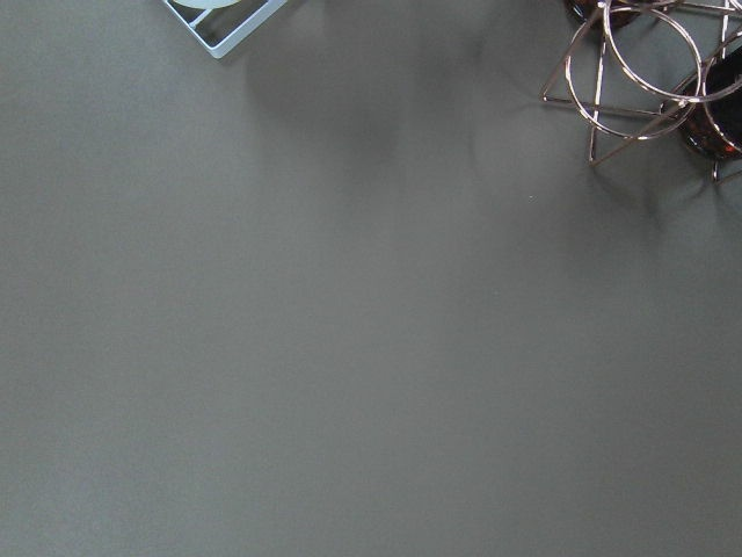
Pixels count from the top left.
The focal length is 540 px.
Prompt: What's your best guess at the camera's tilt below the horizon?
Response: 85°

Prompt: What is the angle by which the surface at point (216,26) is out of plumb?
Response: 85°

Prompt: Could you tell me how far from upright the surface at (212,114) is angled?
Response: 90°

